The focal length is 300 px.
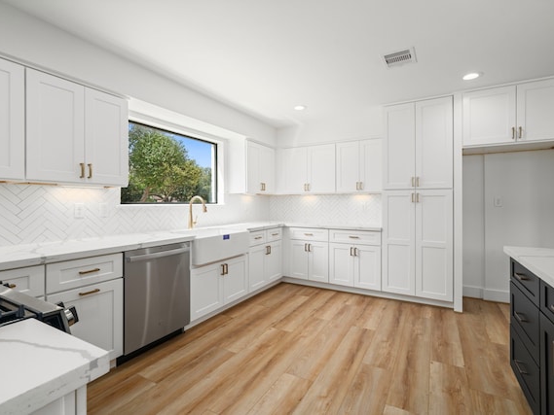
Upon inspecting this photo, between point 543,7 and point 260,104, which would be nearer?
point 543,7

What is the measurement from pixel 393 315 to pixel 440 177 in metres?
1.71

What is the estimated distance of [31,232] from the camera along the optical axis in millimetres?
2392

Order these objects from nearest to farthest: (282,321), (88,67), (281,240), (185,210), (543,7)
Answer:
(543,7) < (88,67) < (282,321) < (185,210) < (281,240)

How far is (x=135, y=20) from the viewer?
2.14 m

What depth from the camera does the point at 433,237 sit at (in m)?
3.51

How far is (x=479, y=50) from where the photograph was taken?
2.46 m

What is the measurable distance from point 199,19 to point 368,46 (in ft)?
4.45

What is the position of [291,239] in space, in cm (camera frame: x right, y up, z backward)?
(23, -49, -453)

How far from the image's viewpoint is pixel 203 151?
13.9ft

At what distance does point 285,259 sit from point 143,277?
8.06ft

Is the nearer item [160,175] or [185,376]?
[185,376]

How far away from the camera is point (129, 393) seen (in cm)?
200

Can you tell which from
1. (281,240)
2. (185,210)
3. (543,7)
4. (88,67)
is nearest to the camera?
(543,7)

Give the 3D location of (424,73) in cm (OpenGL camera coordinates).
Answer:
(148, 134, -292)

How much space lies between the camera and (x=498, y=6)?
193 cm

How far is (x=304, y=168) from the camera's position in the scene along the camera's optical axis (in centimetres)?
473

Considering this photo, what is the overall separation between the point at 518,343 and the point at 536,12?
2.24 meters

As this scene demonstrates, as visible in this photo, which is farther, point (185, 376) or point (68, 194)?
point (68, 194)

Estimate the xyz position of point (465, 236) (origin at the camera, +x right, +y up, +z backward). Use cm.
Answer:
(250, -39, -384)

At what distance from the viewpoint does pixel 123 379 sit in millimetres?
2157

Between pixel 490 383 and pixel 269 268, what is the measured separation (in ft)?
9.00

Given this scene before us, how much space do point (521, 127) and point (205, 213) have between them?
3.79m
